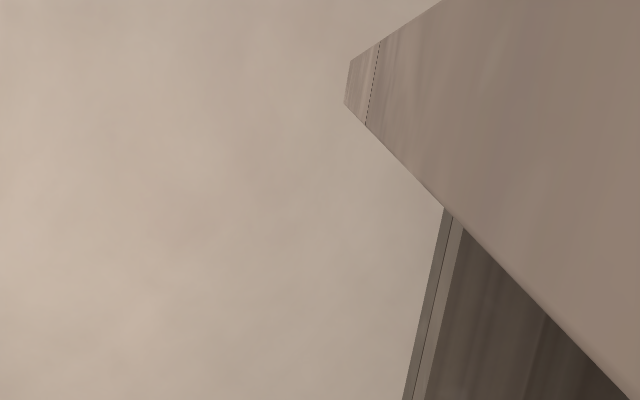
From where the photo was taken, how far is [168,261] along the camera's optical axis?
0.945 metres

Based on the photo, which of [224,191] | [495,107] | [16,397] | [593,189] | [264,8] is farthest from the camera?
[16,397]

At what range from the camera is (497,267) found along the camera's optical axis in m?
0.379

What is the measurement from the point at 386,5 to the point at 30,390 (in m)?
0.902

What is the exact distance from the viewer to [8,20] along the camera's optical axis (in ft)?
2.830

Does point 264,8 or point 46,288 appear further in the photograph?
point 46,288

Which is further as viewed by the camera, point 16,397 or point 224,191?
point 16,397

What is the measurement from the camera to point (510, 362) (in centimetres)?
39.4

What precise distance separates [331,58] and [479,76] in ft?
2.717

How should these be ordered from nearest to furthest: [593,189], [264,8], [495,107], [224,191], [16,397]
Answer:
[593,189] → [495,107] → [264,8] → [224,191] → [16,397]

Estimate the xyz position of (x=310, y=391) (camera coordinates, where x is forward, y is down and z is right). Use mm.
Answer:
(995, 342, -17)

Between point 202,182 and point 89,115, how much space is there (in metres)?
0.207

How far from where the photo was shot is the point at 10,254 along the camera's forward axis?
3.092ft

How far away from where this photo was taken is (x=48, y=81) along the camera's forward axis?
88.2 centimetres

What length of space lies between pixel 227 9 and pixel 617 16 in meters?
0.881

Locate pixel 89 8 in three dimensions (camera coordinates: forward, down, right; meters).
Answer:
(0.859, -0.295, -0.355)

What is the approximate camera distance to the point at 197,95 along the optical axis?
886 mm

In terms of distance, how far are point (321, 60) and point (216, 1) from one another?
18.4 cm

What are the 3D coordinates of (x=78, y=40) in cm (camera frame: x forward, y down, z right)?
(86.9, -24.9, -37.7)

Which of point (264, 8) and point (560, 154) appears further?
point (264, 8)

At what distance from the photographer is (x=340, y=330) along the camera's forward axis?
0.971m

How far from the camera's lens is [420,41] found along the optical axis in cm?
12.2

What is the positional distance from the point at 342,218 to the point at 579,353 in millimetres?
561
